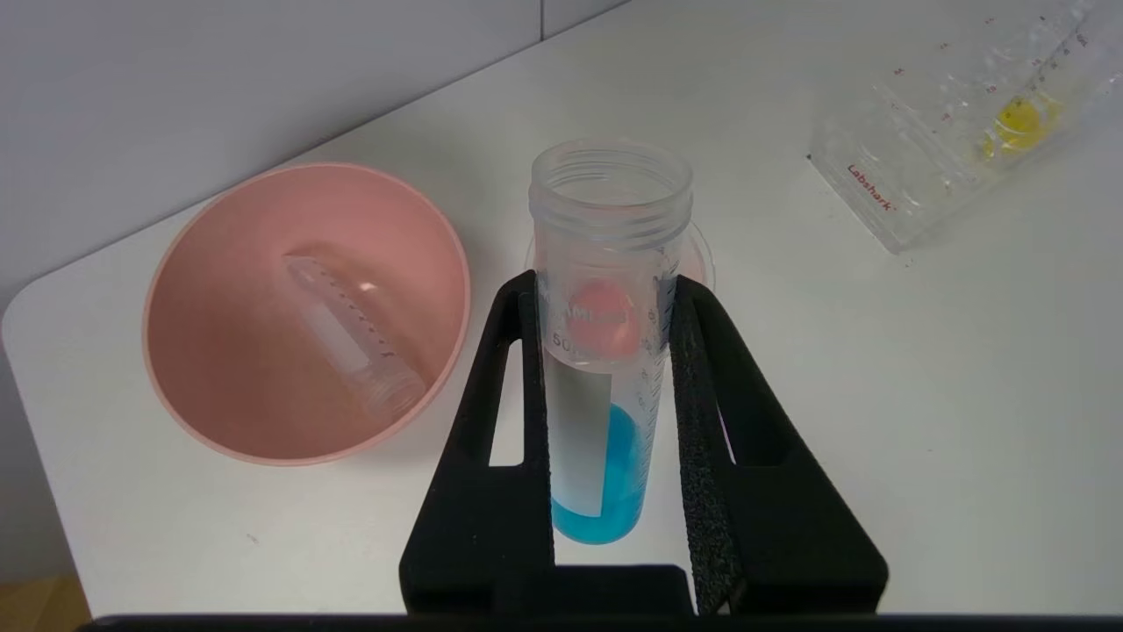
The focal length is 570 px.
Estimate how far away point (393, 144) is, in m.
0.38
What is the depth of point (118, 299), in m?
0.34
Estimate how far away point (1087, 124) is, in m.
0.40
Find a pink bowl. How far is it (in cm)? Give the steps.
Location: (251, 389)
Edges: (306, 165), (306, 463)
Apparent size = 463 - 165 = 298 px
True size ≈ 14.8 cm
Depth = focal length * true size / apparent size = 570 * 14.8 / 298 = 28.3 cm
